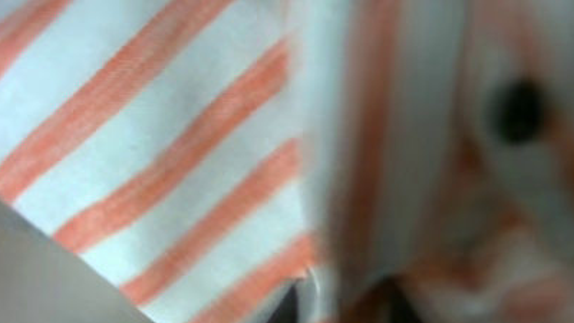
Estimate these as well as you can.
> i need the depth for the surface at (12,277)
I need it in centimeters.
21.7 centimeters
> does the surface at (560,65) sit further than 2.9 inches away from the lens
yes
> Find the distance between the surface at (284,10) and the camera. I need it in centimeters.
11.7 centimeters
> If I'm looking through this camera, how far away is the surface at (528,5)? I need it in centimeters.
11.4 centimeters
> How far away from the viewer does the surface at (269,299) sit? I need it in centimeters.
14.1 centimeters
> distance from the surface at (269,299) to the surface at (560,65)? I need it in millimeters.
107 millimeters
